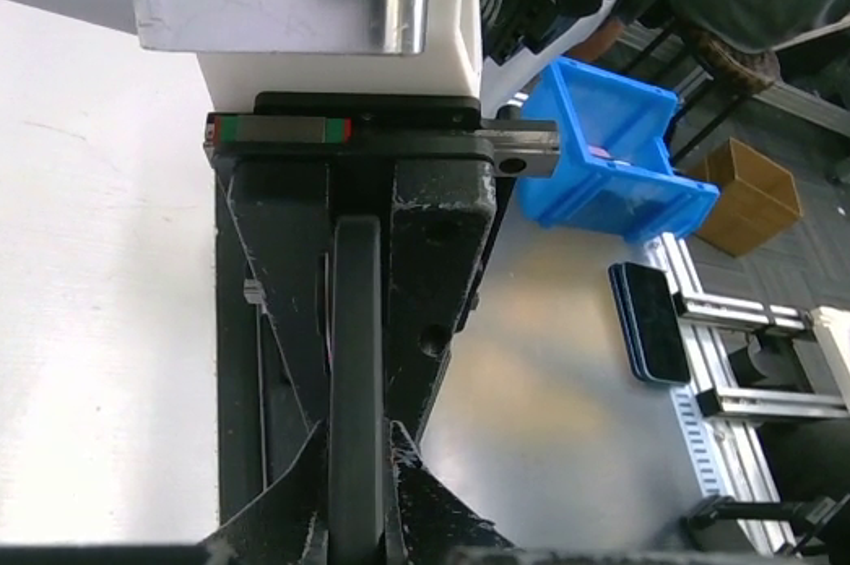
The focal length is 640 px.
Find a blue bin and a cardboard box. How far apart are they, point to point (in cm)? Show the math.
Blue bin: pixel (615, 184), depth ≈ 68.1 cm
Cardboard box: pixel (759, 203), depth ≈ 248.3 cm
Difference across the image ≈ 134.5 cm
Depth difference = 248.3 - 68.1 = 180.2 cm
Total distance = √(difference across the image² + depth difference²) = √(134.5² + 180.2²) = 224.9 cm
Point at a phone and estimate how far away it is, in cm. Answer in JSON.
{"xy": [644, 301], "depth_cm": 73.4}
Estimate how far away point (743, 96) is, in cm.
177.0
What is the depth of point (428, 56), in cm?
12.4
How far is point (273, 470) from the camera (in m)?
0.47
